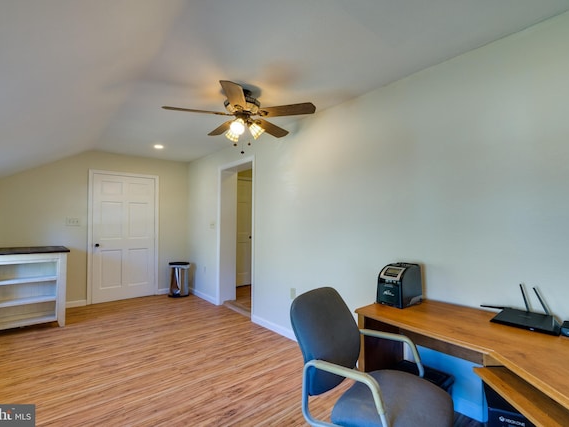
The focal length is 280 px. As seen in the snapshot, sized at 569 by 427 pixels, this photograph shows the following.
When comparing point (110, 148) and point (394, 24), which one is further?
point (110, 148)

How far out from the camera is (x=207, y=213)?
475cm

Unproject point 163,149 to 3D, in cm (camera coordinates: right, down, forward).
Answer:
(-185, -98, 436)

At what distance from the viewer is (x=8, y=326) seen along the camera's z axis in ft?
10.5

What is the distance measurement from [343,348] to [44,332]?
368 centimetres

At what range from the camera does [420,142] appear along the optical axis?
82.8 inches

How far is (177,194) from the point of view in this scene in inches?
209

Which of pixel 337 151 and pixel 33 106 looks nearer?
pixel 33 106

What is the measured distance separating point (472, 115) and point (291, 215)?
187cm

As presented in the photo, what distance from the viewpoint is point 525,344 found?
126 centimetres

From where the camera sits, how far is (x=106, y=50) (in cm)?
163

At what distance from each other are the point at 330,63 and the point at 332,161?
3.06ft

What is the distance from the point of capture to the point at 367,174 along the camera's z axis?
2422mm

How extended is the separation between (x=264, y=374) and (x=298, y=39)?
2.54m

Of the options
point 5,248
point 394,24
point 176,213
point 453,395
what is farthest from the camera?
point 176,213

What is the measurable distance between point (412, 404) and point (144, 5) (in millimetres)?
2195

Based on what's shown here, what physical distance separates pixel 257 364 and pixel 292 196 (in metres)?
1.70

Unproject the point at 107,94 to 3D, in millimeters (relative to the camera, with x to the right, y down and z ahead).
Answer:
(-1405, -944, 2265)

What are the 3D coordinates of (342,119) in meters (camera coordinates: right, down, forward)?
(0.54, -0.87, 2.64)

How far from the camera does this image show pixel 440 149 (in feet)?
6.56

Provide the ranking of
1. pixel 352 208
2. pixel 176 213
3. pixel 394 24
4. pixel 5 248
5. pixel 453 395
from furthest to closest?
pixel 176 213, pixel 5 248, pixel 352 208, pixel 453 395, pixel 394 24

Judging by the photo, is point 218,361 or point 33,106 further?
point 218,361

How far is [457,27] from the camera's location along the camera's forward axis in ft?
5.33
